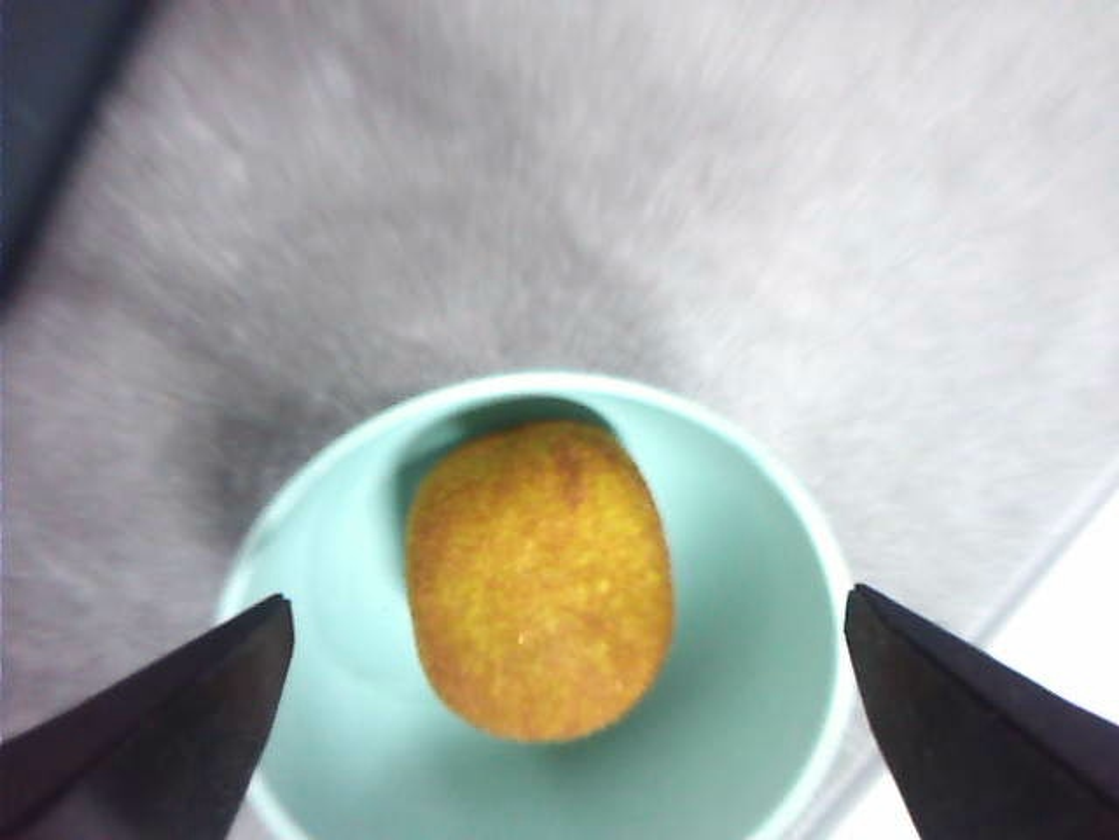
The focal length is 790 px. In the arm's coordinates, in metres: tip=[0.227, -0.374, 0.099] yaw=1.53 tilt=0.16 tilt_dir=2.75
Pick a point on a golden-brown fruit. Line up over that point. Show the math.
Golden-brown fruit: pixel (539, 583)
Where the gripper would land: (568, 537)
Gap right in the picture ≈ -0.006 m
Gap up in the picture ≈ -0.008 m
Picture right, in the arm's axes = (cos(yaw), sin(yaw)) = (cos(1.53), sin(1.53)) = (0.041, 0.999)
Picture up, in the arm's axes = (-sin(yaw), cos(yaw)) = (-0.999, 0.041)
Move = gap right × picture right + gap up × picture up = -0.006 × (0.041, 0.999) + (-0.008) × (-0.999, 0.041) = (0.008, -0.006) m
Goal = tip + move = (0.227, -0.374) + (0.008, -0.006) = (0.235, -0.380) m
Distance to move = √(0.008² + (-0.006)²) = 0.010 m
Lined up already (within 0.02 m)? 0.010 < 0.02, so yes
